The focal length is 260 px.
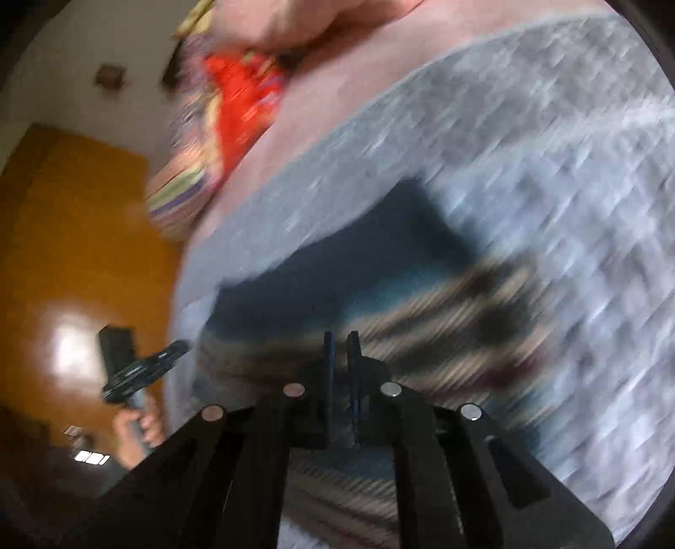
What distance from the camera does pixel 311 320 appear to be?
227 mm

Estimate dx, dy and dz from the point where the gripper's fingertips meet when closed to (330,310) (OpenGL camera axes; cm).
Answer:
(-0.8, 0.9, -8.3)

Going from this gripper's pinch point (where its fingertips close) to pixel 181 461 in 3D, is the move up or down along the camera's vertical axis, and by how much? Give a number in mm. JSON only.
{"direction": "down", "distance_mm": 23}

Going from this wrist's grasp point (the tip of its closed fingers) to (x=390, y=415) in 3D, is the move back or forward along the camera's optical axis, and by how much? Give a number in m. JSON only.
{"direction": "back", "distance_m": 0.048}

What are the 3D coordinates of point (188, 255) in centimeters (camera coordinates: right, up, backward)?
(-49.3, 6.8, -75.5)

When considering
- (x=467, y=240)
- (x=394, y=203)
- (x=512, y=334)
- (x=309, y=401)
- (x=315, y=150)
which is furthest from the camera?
(x=315, y=150)

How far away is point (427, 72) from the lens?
0.177m

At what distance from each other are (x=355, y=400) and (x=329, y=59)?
0.530 meters

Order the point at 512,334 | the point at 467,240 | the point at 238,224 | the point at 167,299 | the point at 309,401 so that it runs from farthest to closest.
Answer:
the point at 167,299 > the point at 238,224 > the point at 467,240 > the point at 512,334 > the point at 309,401

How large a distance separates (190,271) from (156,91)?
5.075 feet

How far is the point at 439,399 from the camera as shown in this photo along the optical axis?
0.130 m

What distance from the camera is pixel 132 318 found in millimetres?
1422

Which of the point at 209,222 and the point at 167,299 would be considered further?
the point at 167,299

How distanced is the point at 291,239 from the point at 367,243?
0.360 feet

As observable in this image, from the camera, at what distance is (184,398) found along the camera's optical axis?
1.600 ft

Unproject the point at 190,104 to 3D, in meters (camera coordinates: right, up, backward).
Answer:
(-0.341, 0.393, -0.430)

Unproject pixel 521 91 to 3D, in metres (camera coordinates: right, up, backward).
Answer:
(0.122, 0.124, -0.110)

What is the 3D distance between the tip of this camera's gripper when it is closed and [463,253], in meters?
0.087

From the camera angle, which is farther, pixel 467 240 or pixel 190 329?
pixel 190 329

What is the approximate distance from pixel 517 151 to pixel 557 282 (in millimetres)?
78

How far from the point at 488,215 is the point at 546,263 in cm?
4.4

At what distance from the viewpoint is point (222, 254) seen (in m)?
0.450

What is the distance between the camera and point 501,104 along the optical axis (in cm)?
12.2

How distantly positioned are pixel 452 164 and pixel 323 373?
0.482ft

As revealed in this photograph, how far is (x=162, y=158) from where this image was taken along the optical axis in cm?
49.0

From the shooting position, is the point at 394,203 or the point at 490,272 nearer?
the point at 490,272

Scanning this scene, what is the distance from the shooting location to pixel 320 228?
24.4 cm
